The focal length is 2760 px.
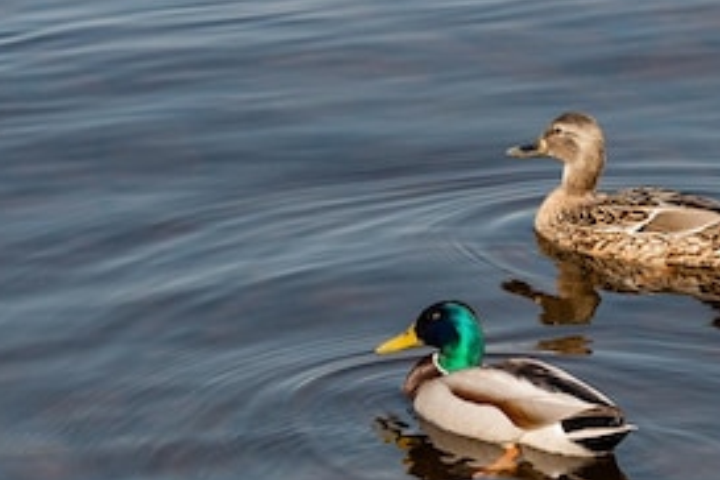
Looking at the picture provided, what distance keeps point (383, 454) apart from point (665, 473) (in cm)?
136

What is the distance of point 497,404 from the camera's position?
506 inches

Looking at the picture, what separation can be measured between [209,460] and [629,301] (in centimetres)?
353

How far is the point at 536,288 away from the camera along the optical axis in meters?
15.4

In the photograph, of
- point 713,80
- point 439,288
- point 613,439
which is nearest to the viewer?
point 613,439

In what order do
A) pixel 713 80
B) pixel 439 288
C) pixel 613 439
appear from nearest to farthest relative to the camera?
pixel 613 439 < pixel 439 288 < pixel 713 80

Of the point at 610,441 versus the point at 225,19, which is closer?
the point at 610,441

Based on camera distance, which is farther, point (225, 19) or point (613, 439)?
point (225, 19)

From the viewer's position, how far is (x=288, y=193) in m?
16.3

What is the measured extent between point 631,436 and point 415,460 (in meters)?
1.01

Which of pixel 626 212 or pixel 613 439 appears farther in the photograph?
pixel 626 212

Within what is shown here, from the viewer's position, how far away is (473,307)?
1498 centimetres

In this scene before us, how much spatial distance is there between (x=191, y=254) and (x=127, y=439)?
272 centimetres

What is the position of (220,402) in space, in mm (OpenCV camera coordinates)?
(-665, 772, 13173)

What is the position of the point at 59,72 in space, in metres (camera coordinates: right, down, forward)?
(-2.05, -1.14, 19.01)

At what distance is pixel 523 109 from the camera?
18.1 metres

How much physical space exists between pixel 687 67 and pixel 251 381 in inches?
246

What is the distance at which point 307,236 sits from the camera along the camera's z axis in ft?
51.1

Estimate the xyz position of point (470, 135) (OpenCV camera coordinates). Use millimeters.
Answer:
(705, -663, 17570)

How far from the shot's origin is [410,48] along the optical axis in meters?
19.3

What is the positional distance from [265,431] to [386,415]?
799 mm

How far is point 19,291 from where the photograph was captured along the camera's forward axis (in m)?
14.9

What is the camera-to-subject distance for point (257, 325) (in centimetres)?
1421
